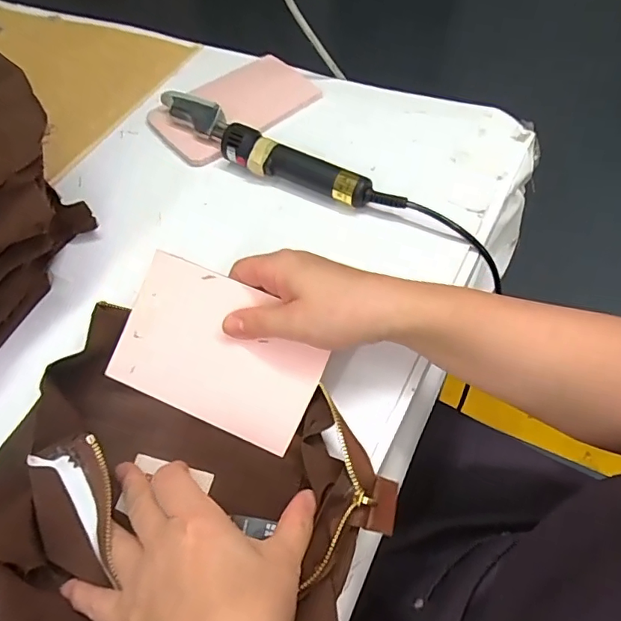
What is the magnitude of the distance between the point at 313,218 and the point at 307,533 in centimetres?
29.4

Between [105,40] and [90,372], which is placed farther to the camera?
[105,40]

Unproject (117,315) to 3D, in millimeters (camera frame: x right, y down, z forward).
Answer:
(-148, 4, 389)

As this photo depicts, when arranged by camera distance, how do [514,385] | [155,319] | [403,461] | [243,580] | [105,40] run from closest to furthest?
[243,580], [514,385], [155,319], [403,461], [105,40]

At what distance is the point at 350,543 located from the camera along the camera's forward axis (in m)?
0.317

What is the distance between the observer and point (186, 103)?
1.795 feet

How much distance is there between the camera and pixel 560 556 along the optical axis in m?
0.273

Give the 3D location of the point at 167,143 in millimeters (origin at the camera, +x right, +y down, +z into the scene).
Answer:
(-156, -183, 553)

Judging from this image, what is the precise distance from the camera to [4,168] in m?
0.352

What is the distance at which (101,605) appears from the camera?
28.6 centimetres

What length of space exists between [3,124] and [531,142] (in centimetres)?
48.6

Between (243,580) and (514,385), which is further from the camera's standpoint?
(514,385)

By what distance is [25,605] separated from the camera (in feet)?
0.917

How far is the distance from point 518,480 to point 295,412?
291 millimetres

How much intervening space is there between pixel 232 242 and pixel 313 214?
0.274ft

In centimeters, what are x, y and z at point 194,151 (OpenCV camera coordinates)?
(-12.3, -16.8, 53.5)

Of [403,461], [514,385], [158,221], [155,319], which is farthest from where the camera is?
[158,221]

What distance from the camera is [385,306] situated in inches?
12.61

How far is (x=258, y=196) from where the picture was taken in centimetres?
50.8

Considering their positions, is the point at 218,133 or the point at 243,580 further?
the point at 218,133

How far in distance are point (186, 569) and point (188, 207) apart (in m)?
0.342

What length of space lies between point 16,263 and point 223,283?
6.67 inches

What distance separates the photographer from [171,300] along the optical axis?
1.232 ft
